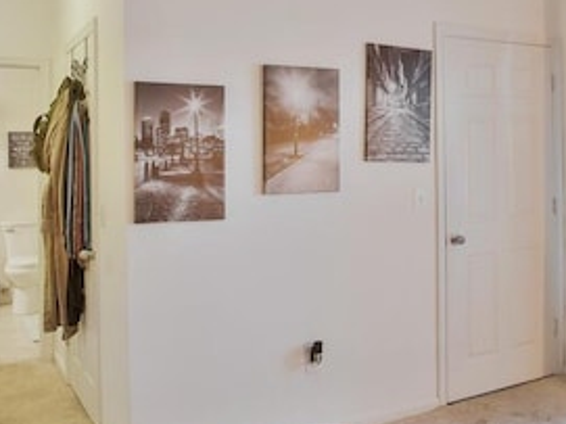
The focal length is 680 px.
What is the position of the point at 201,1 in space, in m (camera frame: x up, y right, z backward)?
(0.95, -0.36, -3.02)

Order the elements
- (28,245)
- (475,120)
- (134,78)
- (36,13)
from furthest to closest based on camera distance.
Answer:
(28,245)
(36,13)
(475,120)
(134,78)

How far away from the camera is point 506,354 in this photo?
4.00 metres

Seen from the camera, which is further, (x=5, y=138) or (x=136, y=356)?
(x=5, y=138)

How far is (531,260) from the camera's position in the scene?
13.4 feet

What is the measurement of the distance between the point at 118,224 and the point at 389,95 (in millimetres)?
1490

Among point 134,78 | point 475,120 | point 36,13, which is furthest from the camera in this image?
point 36,13

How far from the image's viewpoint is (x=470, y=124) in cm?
379

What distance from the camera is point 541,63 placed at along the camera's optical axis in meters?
4.02

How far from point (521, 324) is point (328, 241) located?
4.78 ft

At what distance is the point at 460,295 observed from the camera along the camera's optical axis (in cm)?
382

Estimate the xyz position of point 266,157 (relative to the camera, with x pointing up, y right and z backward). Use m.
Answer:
(0.26, -0.07, -3.21)

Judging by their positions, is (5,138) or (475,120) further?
(5,138)

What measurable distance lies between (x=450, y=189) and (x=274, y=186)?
109 cm

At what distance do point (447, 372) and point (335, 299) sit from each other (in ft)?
2.84

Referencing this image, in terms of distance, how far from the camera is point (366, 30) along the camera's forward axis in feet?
11.2

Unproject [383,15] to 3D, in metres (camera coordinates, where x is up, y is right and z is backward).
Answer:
(1.04, 0.53, -3.47)

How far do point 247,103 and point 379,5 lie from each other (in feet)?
3.03

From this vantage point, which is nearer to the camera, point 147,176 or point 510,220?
point 147,176

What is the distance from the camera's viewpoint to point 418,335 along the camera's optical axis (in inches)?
145

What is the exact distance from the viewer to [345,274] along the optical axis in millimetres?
3463

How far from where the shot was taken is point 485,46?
3799 mm

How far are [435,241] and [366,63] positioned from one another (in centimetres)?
105
